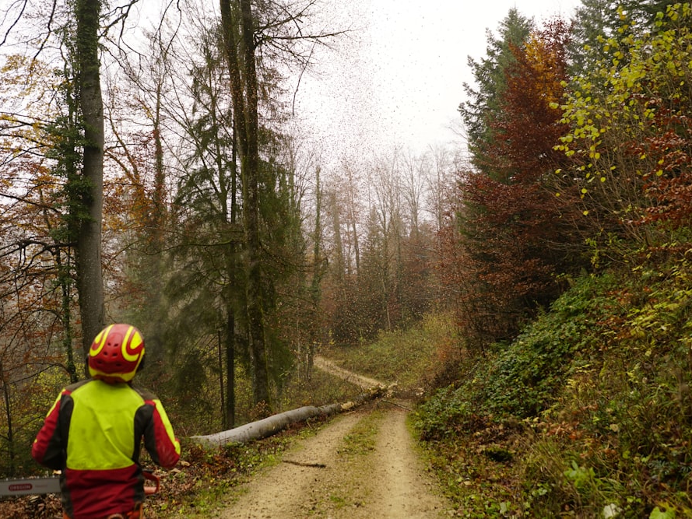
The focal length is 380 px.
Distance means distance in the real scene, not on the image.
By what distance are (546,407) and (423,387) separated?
10188 mm

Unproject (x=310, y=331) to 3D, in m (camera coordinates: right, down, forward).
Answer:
(-1.64, 3.38, 17.84)

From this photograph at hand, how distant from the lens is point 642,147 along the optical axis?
17.1 feet

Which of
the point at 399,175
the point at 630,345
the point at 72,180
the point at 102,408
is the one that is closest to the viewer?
the point at 102,408

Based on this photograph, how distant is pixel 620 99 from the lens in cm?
504

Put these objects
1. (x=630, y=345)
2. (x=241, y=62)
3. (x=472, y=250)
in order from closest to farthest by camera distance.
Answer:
1. (x=630, y=345)
2. (x=241, y=62)
3. (x=472, y=250)

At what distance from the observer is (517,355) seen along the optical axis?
8.27 meters

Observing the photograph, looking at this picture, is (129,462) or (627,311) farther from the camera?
(627,311)

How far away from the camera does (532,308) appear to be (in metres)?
11.5

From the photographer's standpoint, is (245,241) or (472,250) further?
(472,250)

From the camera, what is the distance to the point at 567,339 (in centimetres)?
725

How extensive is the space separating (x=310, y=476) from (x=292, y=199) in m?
14.1

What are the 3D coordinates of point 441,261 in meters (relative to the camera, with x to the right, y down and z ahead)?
(4.06, 0.10, 15.84)

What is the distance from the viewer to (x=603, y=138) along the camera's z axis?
7041mm

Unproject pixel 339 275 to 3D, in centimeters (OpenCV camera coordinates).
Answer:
(-40, 119, 2773)

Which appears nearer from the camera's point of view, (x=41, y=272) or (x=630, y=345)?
(x=630, y=345)

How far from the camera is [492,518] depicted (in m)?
4.07

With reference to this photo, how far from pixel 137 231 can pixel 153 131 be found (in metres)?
3.69

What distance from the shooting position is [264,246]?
36.7 ft

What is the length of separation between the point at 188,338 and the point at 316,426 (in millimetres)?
4655

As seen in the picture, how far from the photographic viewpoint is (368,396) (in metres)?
15.7

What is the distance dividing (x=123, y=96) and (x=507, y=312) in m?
12.5

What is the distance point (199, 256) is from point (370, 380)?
12.5 meters
